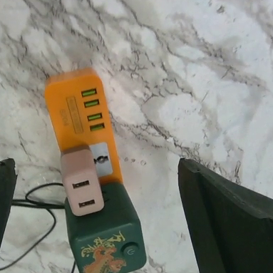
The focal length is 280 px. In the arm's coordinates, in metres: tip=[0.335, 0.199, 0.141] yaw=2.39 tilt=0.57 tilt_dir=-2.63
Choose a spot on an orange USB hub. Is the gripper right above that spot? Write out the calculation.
Orange USB hub: pixel (82, 124)
Going straight down, the gripper lands at: (82, 116)
Error right in the picture ~ 0.000 m
Error up in the picture ~ -0.006 m
Picture right, in the arm's axes = (cos(yaw), sin(yaw)) = (cos(2.39), sin(2.39)) = (-0.731, 0.683)
Picture up, in the arm's axes = (-sin(yaw), cos(yaw)) = (-0.683, -0.731)
Move = error right * picture right + error up * picture up = 0.000 * (-0.731, 0.683) + (-0.006) * (-0.683, -0.731) = (0.004, 0.004) m
Target = tip + move = (0.335, 0.199) + (0.004, 0.004) = (0.339, 0.203) m
Distance to move = sqrt(0.004**2 + 0.004**2) = 0.006 m
Lined up (within 0.02 m)? 0.006 < 0.02, so yes
